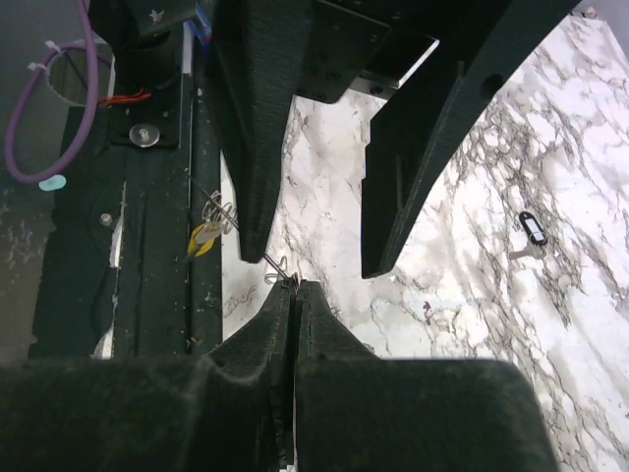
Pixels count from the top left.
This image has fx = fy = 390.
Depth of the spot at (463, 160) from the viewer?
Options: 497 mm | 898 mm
497 mm
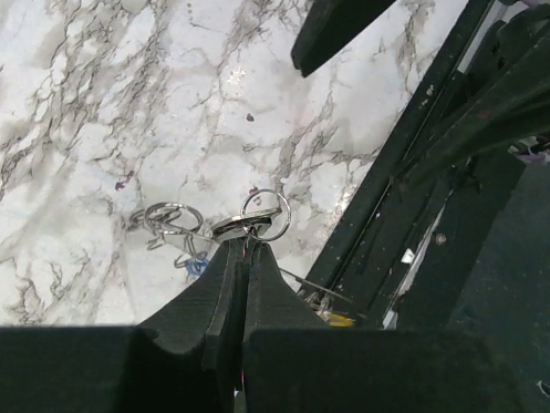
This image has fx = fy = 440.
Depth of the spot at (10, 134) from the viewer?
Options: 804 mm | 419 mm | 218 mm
419 mm
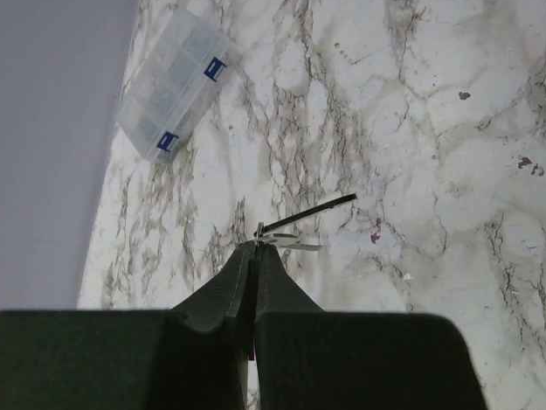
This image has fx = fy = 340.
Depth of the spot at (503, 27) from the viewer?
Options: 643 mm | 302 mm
302 mm
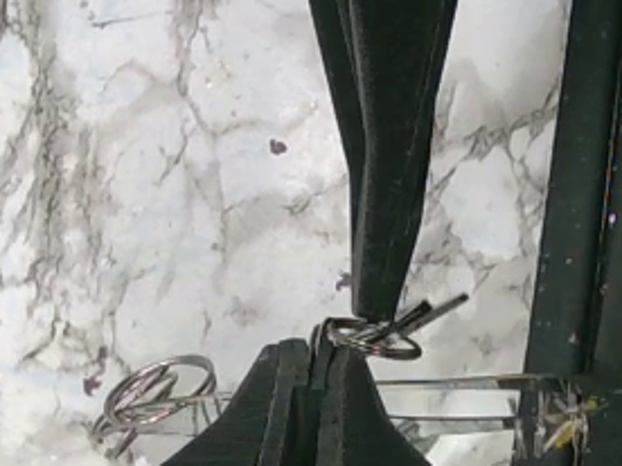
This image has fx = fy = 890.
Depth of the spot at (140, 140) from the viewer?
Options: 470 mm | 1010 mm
470 mm
